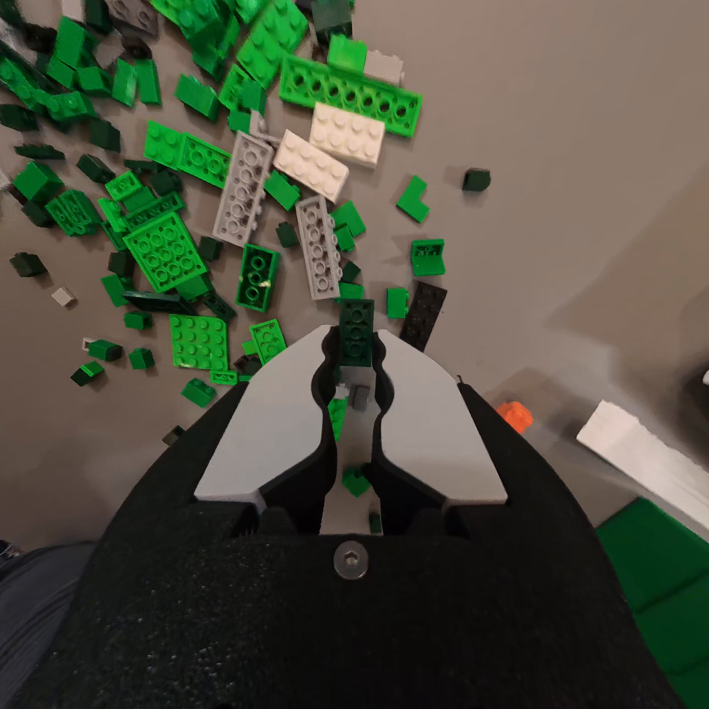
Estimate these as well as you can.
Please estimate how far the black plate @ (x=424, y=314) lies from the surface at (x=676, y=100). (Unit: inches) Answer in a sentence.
The segment joining the black plate @ (x=424, y=314) and the surface at (x=676, y=100) has a length of 5.9 in.
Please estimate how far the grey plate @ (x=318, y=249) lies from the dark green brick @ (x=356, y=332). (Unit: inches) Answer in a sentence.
The segment joining the grey plate @ (x=318, y=249) and the dark green brick @ (x=356, y=332) has a length of 2.0 in.
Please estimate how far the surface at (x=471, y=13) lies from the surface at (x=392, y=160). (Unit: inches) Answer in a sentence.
The segment joining the surface at (x=471, y=13) and the surface at (x=392, y=160) has a length of 2.5 in.
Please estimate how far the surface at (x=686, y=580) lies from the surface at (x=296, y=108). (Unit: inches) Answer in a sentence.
The segment joining the surface at (x=686, y=580) and the surface at (x=296, y=108) has a length of 12.6 in.
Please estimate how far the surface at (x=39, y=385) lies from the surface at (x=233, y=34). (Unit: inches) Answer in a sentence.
The segment joining the surface at (x=39, y=385) and the surface at (x=233, y=34) has a length of 8.8 in.
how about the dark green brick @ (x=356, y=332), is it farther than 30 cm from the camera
no
